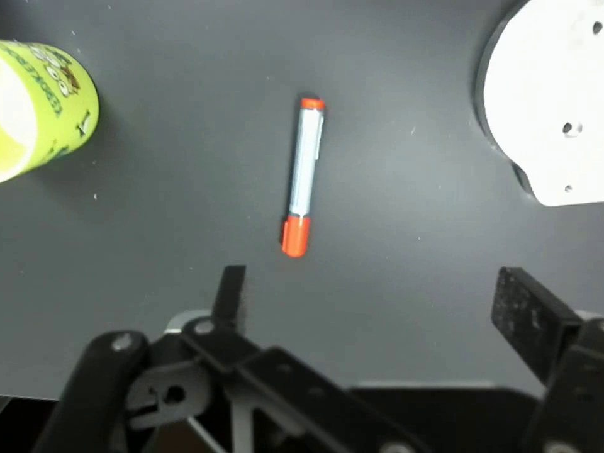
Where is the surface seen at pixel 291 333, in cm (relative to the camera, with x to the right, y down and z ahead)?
(-1.0, 10.1, 43.3)

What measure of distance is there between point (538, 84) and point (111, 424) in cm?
35.0

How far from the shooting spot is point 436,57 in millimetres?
349

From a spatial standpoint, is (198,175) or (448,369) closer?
(198,175)

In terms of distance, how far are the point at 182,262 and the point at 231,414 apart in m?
0.32

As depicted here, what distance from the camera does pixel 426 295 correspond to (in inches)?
16.48

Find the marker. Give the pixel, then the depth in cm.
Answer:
[305,164], 35.9 cm

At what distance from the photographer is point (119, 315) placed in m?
0.42

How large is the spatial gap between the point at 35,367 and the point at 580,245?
1.688 feet

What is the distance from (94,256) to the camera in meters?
0.40

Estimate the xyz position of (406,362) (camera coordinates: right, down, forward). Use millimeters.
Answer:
(100, 130, 444)

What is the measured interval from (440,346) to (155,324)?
0.880 ft

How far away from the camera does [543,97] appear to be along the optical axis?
33.6 centimetres

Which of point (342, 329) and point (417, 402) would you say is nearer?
point (417, 402)

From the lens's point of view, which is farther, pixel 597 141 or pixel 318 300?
pixel 318 300

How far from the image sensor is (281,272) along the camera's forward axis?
0.41 meters

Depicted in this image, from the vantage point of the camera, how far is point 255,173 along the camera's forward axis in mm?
379

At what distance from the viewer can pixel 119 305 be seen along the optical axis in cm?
42.1
